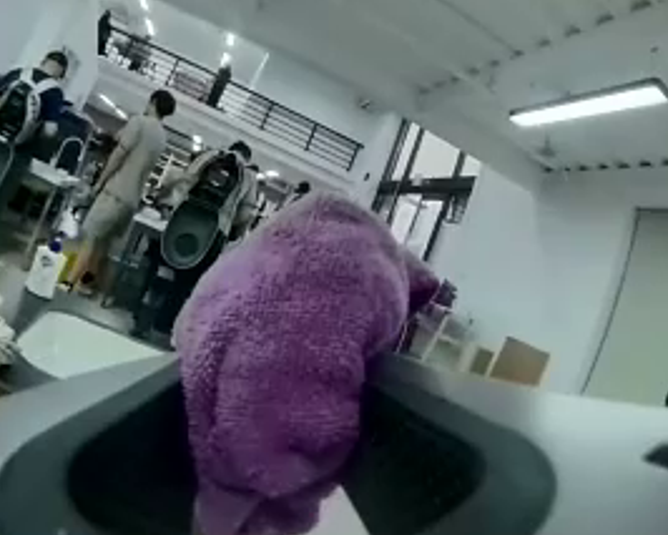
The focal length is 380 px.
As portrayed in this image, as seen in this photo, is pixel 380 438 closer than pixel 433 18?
Yes

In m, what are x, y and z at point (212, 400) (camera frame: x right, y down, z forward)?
(-0.026, 0.030, 0.082)

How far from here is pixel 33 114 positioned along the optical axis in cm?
177.0

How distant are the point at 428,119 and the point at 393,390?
3944 mm

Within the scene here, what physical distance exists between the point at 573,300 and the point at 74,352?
425.3cm

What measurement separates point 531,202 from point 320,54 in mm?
3048

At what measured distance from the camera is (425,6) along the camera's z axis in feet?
7.186

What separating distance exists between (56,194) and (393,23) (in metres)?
2.922

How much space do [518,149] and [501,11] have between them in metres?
2.285

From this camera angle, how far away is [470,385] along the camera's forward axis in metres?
0.084

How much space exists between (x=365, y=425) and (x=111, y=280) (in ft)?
10.452

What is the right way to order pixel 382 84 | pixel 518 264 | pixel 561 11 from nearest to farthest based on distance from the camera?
pixel 561 11, pixel 382 84, pixel 518 264

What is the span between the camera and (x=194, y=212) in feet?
7.424

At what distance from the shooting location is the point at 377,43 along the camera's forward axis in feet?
9.487

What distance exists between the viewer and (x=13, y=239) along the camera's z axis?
2257 millimetres

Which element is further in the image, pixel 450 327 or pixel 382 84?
pixel 450 327

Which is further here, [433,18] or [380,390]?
[433,18]

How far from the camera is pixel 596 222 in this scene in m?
3.688

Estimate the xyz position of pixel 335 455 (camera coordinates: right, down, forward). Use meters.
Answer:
(0.001, 0.044, 0.090)

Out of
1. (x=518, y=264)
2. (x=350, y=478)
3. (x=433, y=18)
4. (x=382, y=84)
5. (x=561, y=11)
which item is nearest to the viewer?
(x=350, y=478)

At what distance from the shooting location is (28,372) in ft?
1.710

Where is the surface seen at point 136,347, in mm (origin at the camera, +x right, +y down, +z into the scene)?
(-454, 209, 837)

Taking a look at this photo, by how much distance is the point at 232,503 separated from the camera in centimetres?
9.3
